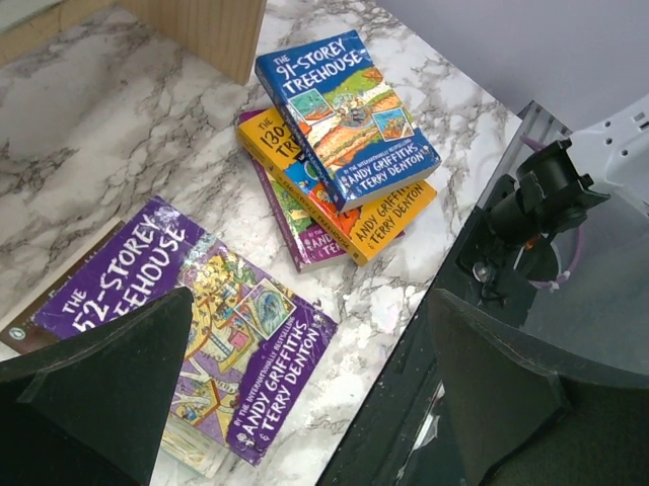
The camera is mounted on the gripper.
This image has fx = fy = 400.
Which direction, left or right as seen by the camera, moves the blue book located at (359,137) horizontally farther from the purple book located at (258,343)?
Right
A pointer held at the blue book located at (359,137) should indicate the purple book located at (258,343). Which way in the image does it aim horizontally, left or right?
Left
